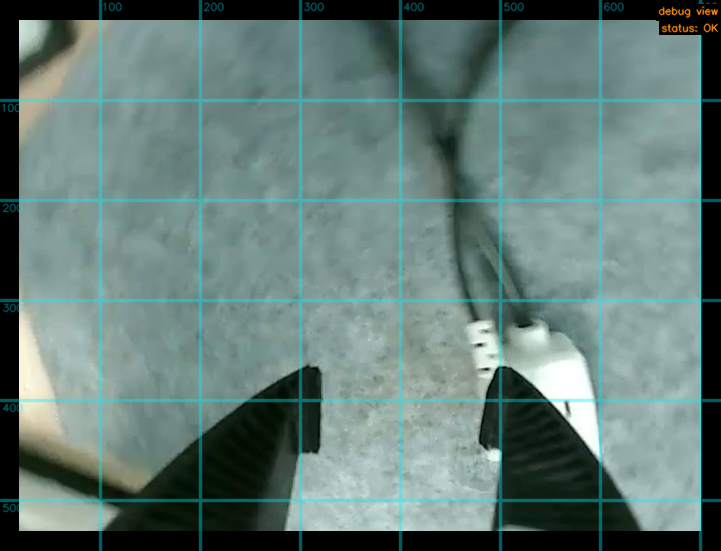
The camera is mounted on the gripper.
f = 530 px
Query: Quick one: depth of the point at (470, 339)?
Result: 17.7 cm
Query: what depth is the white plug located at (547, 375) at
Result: 16.5 cm
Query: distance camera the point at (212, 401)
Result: 18.1 cm
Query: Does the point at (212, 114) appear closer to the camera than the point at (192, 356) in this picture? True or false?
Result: true
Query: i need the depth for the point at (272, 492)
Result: 9.5 cm
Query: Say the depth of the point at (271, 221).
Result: 16.0 cm
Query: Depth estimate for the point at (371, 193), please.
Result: 15.8 cm
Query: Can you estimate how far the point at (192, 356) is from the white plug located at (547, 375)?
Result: 11.3 cm
